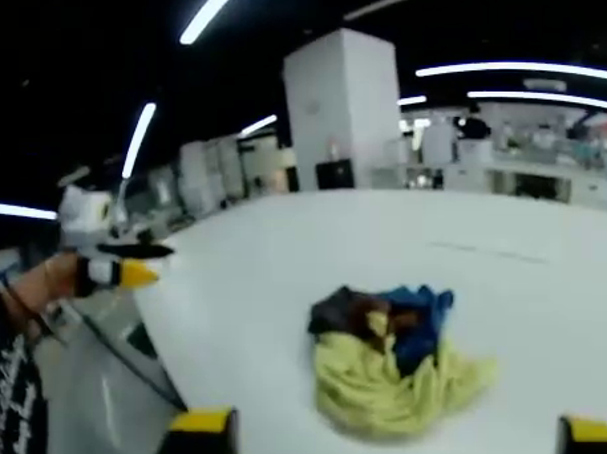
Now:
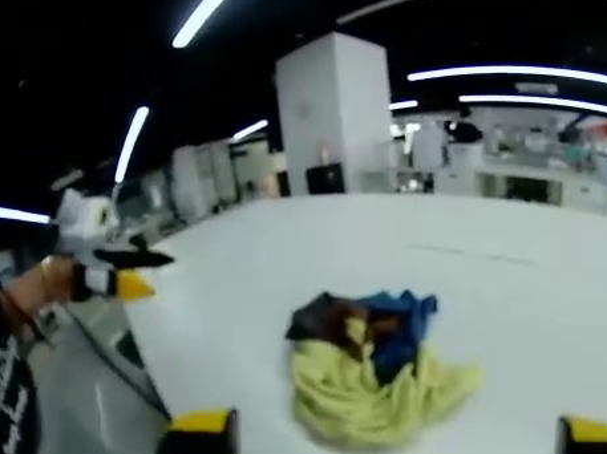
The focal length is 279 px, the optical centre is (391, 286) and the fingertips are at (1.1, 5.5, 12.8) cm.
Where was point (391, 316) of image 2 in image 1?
[410, 310]
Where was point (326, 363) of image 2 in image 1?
[349, 355]
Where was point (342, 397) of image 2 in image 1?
[365, 388]
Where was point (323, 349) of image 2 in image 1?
[346, 342]
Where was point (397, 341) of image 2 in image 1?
[418, 335]
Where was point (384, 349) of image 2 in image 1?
[405, 342]
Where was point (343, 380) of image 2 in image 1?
[366, 371]
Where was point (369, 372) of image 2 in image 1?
[391, 364]
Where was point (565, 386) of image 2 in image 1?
[574, 382]
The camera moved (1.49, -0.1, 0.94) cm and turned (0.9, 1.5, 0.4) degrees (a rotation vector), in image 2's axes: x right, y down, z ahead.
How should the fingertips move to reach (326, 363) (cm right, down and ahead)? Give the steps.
Match in image 1: (349, 355)
Lens distortion: too large to triangulate
Estimated depth: about 26.2 cm
Right of the camera: about -6.4 cm
Down from the camera: about 7.5 cm
From the fingertips = (right, down, depth) - fingertips = (-6.4, 7.5, 26.2) - (1.1, 5.5, 12.8) = (-7.5, 2.0, 13.4) cm
Between the fingers? no
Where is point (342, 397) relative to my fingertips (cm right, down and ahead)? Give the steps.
Match in image 1: (365, 388)
Lens distortion: too large to triangulate
Estimated depth: about 24.4 cm
Right of the camera: about -4.6 cm
Down from the camera: about 10.4 cm
From the fingertips = (right, down, depth) - fingertips = (-4.6, 10.4, 24.4) - (1.1, 5.5, 12.8) = (-5.7, 4.9, 11.6) cm
Between the fingers? no
